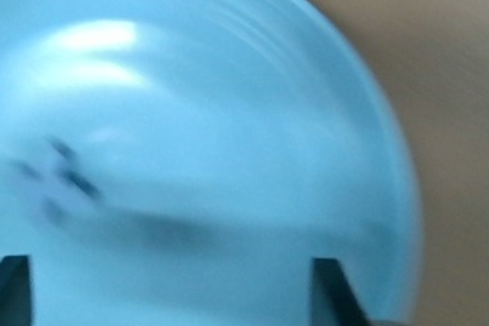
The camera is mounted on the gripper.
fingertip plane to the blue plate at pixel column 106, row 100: 3cm.
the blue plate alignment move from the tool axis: Left by 2cm; up by 5cm.
